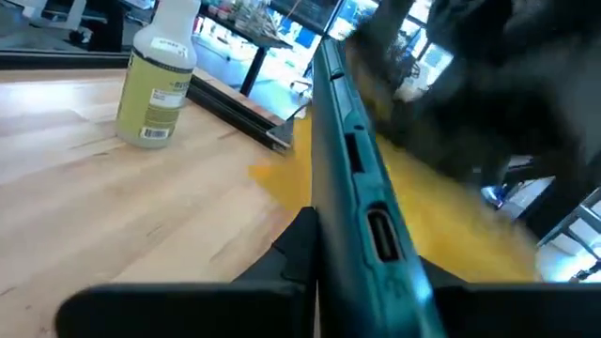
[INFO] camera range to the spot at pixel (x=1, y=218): 23.7 cm.
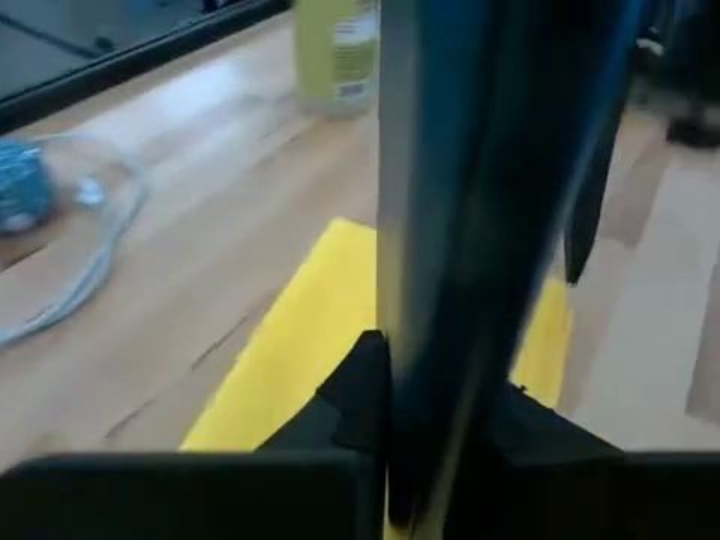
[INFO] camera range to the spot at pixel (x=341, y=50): 39.4 cm.
